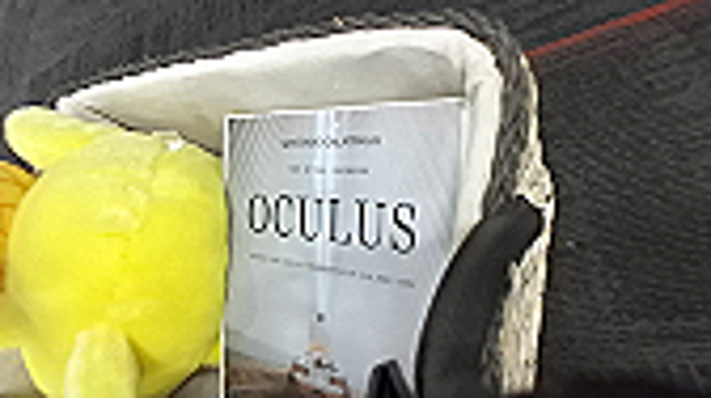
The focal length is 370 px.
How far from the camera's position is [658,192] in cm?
25.3

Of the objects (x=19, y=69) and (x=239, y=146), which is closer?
(x=239, y=146)

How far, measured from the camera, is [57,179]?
0.236 metres

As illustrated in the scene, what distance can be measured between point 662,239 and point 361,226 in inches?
8.05

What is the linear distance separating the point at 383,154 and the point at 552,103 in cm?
17.8

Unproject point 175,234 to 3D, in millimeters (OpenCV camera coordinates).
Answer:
(-113, 22, 245)

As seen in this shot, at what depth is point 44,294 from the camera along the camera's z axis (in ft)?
0.723

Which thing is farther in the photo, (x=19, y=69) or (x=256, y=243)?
(x=19, y=69)

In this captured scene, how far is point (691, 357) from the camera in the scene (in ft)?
0.738

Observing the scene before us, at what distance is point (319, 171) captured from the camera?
0.235m

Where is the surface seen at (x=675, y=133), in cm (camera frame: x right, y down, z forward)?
(23.1, -4.8, 25.6)

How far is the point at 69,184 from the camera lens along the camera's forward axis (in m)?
0.234

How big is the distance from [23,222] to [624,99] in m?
0.423

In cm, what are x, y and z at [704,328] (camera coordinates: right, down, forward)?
(22.2, 7.8, 22.6)

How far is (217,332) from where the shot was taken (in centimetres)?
28.2

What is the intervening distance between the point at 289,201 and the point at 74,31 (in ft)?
2.649

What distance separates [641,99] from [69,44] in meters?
0.951

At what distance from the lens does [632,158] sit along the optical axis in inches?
10.40

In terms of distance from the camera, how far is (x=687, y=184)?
0.809 ft

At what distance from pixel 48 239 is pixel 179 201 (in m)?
0.076
